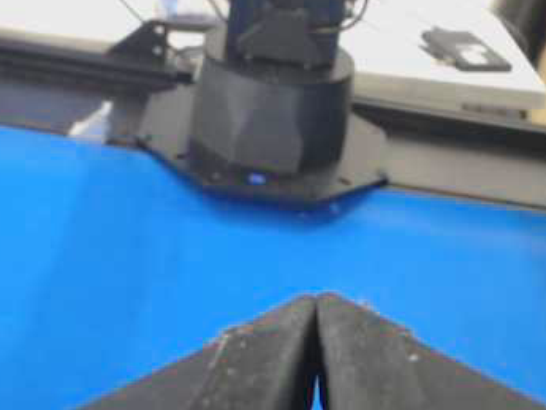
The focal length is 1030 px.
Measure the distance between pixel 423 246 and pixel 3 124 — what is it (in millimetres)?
344

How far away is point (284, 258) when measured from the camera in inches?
28.10

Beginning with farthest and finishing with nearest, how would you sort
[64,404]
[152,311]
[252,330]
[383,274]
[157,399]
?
1. [383,274]
2. [152,311]
3. [64,404]
4. [252,330]
5. [157,399]

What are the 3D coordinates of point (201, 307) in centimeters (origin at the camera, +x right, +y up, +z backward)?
(-4.5, -6.5, -64.5)

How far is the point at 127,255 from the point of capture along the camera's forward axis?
685 mm

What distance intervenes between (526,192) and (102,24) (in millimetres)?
472

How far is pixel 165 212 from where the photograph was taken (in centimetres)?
74.4

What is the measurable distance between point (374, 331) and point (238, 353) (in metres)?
0.019

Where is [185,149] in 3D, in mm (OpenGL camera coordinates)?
(-67, 43, -806)

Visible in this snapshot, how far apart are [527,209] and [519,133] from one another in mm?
131

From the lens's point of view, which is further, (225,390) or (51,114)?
(51,114)

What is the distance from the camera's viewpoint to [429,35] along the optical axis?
3.994 feet

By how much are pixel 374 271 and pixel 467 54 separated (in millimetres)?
533

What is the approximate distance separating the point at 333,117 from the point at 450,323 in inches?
7.65

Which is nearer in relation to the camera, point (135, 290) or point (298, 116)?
point (135, 290)

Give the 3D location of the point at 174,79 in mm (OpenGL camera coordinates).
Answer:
(-88, 112, -936)

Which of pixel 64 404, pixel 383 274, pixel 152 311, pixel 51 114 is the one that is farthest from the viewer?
pixel 51 114

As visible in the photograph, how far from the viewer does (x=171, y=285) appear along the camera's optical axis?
2.172 ft

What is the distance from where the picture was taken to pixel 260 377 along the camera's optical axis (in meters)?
0.111

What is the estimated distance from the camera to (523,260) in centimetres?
76.6

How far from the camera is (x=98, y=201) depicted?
2.437 feet

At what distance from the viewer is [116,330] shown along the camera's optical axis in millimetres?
612

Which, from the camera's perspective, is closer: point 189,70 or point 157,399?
point 157,399
